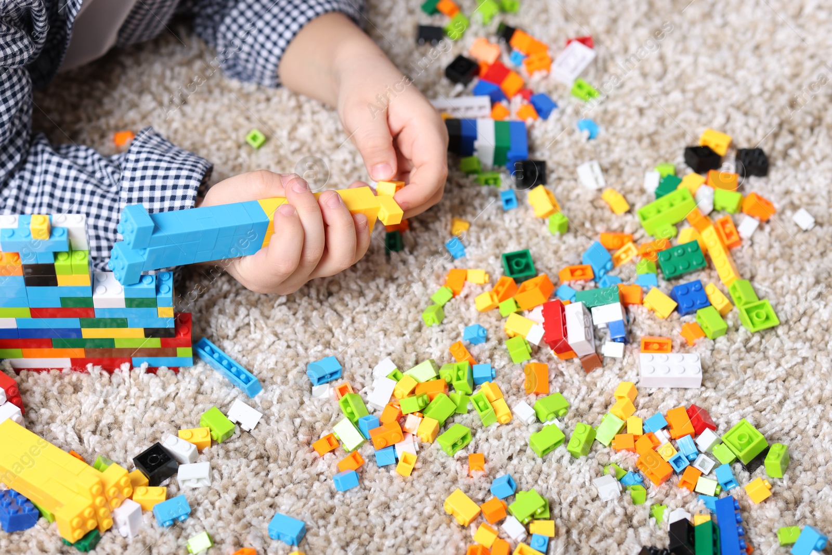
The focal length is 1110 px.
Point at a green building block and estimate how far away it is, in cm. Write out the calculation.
Position in the image: (666, 213)
Edge pixels: (644, 230), (691, 195)
Span in the image = √((691 − 644)² + (230 − 195)²) = 59 px
Actual span ≈ 3.1 cm
Distance from the camera = focal length × actual span ÷ span in the image = 1110 × 3.1 ÷ 59 = 58.3 cm
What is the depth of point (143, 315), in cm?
51.3
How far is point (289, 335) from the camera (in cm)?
55.1
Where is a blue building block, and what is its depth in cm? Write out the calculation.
Position in the image: (227, 367)
Edge pixels: (196, 342), (259, 392)
Span in the image = √((259 − 196)² + (392 − 342)²) = 80 px
Actual span ≈ 3.8 cm
Distance from the camera = focal length × actual span ÷ span in the image = 1110 × 3.8 ÷ 80 = 52.7 cm
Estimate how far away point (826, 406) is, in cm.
53.0
